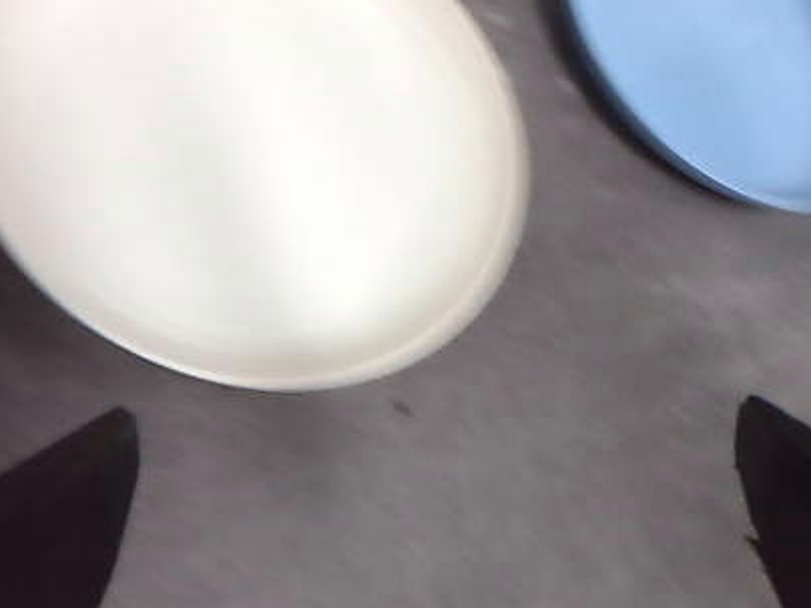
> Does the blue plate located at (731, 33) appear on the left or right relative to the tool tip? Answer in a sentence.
To bring the tool in line with the blue plate located at (731, 33), nudge it right.
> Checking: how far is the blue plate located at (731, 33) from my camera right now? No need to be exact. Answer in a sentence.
From the lens, the blue plate located at (731, 33) is about 48 cm away.
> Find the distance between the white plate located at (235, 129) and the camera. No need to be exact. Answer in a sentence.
The image puts the white plate located at (235, 129) at a depth of 35 cm.
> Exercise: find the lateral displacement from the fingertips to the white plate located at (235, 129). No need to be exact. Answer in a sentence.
To line the gripper up with the white plate located at (235, 129), it needs to move 8 cm left.
